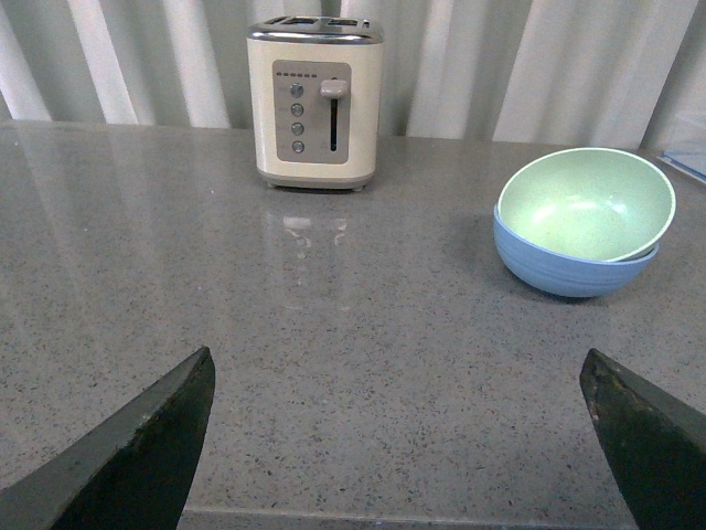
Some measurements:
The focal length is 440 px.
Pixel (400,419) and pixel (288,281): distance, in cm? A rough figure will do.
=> 17 cm
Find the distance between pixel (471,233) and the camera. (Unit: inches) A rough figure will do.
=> 19 in
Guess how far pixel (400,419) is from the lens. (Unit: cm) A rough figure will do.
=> 27 cm
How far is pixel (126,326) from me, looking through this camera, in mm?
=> 331 mm
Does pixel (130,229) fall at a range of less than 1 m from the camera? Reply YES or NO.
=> YES
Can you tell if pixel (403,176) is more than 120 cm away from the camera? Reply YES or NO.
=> NO
